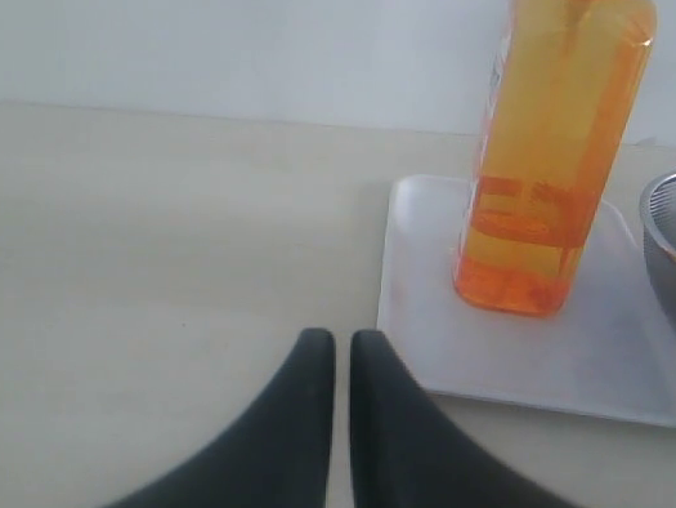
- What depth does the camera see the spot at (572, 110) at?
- About 0.343 metres
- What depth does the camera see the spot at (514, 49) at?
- About 0.336 metres
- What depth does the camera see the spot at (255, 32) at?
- About 0.599 metres
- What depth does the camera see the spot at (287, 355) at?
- About 0.380 metres
